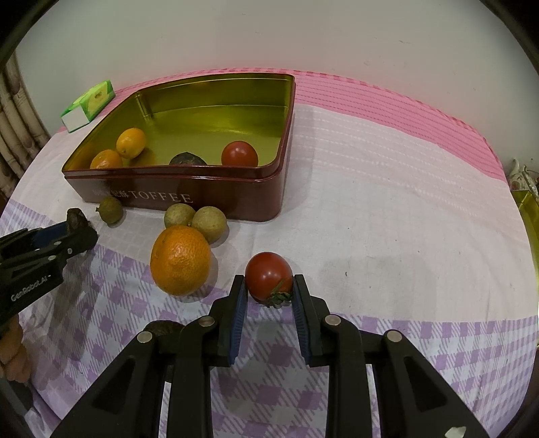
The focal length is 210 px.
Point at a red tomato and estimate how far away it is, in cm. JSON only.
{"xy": [268, 274], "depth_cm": 10.7}
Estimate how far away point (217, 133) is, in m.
0.210
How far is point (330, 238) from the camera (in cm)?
14.3
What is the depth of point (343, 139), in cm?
20.1
